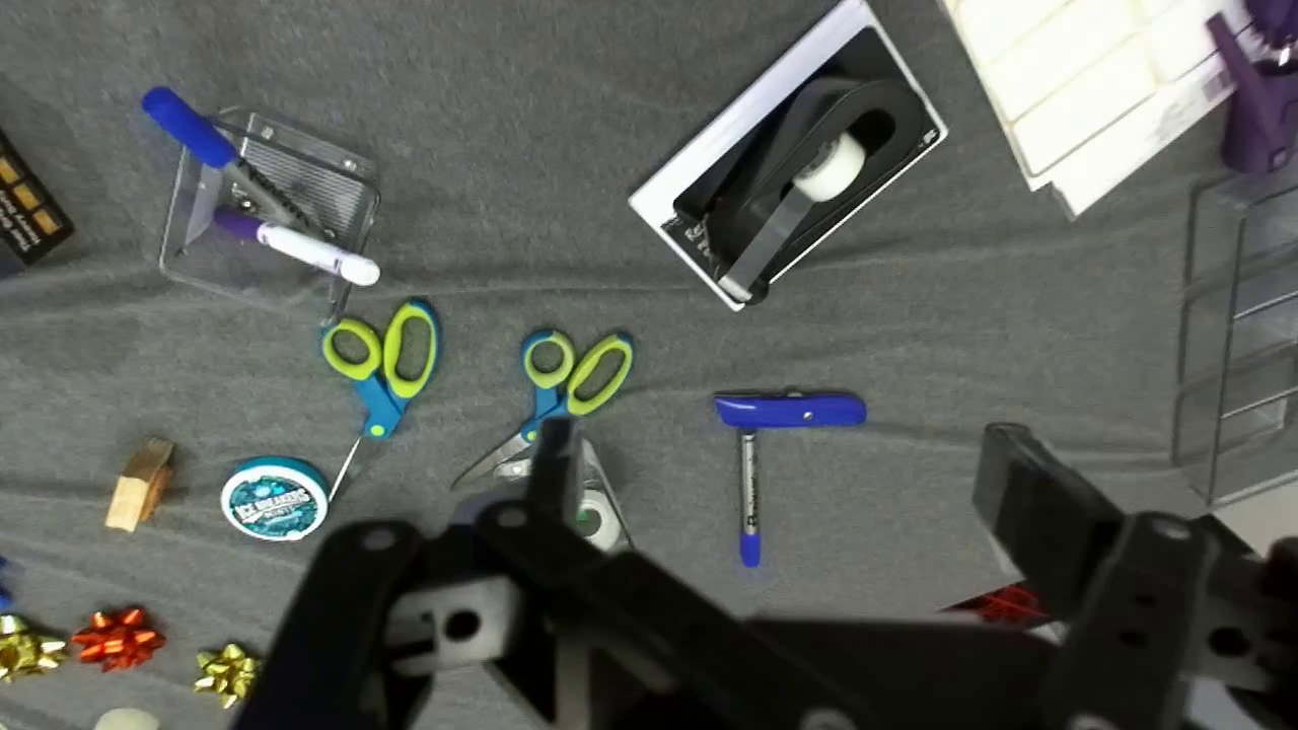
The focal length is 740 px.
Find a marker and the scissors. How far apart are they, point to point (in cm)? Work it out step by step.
Marker: at (187, 125), depth ~ 36.8 cm
Scissors: at (556, 381), depth ~ 58.3 cm
Difference in the image plane ~ 20.3 cm
Depth difference = 58.3 - 36.8 = 21.5 cm
Straight-line distance = sqrt(difference in the image plane**2 + depth difference**2) = sqrt(20.3**2 + 21.5**2) = 29.6 cm
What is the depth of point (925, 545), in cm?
77.5
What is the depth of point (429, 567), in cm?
11.0
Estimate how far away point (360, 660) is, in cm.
8.4
